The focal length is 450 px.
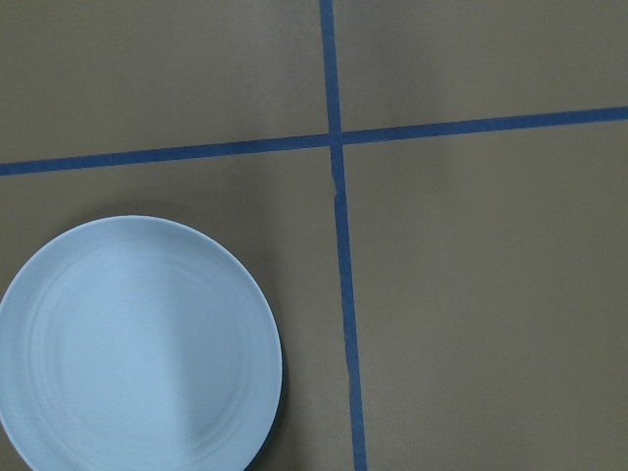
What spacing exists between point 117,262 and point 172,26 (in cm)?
19.7

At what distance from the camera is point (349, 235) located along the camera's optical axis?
363 mm

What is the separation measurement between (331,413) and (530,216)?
0.22 metres

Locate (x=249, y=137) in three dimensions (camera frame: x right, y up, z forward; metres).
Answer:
(-0.053, 0.078, 0.366)

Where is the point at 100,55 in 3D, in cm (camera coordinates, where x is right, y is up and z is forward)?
(-17.6, 14.6, 37.1)

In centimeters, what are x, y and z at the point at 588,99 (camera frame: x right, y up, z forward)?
(21.3, 10.5, 35.2)

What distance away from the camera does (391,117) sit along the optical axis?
35.9 centimetres

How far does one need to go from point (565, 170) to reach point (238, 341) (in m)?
0.29

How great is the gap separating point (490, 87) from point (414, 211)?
0.371ft

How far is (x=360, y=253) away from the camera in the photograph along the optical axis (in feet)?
1.19

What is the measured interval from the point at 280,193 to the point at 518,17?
0.763ft

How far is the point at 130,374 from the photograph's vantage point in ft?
1.22

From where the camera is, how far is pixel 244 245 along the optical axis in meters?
0.37

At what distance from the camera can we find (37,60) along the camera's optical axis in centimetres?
37.3

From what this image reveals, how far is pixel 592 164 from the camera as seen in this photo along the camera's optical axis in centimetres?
35.3

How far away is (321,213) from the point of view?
0.36 meters

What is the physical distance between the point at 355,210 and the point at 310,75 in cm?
11.4

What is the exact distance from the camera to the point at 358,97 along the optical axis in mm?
361
